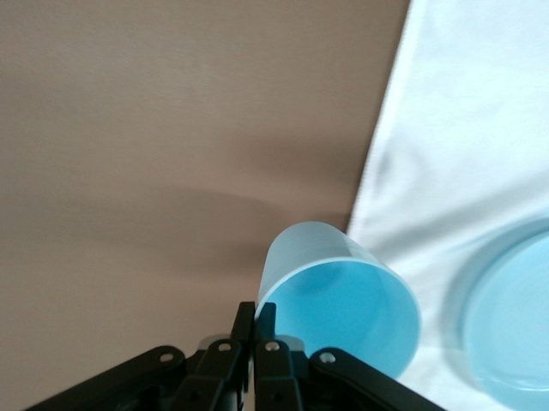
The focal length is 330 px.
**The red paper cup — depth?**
No red paper cup in view, so I can't say.

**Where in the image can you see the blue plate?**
(x=514, y=334)

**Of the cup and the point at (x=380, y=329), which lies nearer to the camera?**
the point at (x=380, y=329)

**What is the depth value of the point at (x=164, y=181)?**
Approximately 260 millimetres.

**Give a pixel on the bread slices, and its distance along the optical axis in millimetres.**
This photo doesn't show any bread slices.

